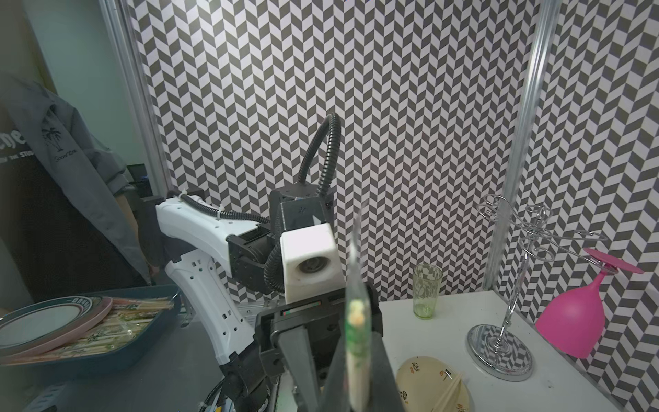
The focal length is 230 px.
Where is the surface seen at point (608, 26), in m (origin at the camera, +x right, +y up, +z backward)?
(0.530, 0.358, -0.464)

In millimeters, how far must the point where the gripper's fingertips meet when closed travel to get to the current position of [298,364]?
66

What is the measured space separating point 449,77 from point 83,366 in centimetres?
109.1

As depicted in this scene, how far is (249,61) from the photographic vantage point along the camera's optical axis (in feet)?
1.83

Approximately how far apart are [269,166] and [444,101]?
1.687 feet

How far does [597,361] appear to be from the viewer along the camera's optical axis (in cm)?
51.2

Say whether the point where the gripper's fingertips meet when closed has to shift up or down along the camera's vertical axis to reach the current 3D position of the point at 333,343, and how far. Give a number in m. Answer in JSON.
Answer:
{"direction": "down", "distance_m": 0.036}

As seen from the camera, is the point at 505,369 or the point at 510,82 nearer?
the point at 505,369

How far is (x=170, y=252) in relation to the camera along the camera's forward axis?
39.5cm

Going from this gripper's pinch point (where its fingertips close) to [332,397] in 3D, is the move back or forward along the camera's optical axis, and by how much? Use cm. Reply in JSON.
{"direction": "back", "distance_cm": 3.2}

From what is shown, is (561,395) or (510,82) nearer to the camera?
(561,395)

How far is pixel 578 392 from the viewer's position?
1.697 ft

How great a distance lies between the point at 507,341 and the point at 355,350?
2.466 ft

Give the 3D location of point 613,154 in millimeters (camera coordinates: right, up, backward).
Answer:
(545, 116, -466)

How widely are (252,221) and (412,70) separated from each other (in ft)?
1.82

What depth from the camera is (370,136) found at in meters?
0.65

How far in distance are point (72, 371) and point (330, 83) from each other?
85.6cm

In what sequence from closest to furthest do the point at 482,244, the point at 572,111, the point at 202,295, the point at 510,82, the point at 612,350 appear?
the point at 202,295
the point at 612,350
the point at 572,111
the point at 510,82
the point at 482,244

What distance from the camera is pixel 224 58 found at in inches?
21.57

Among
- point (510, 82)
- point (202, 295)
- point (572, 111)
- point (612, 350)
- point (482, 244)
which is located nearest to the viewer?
point (202, 295)

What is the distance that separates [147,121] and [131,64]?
0.11 m

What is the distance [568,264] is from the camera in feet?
1.87

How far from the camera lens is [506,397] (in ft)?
1.65

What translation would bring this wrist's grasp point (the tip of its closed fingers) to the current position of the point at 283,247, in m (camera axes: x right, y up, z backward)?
(-0.040, 0.031, -0.052)

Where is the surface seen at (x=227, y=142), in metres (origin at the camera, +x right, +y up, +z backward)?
(-0.310, 0.178, -0.605)

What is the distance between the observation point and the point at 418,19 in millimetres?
572

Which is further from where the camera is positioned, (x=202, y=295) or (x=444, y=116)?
(x=444, y=116)
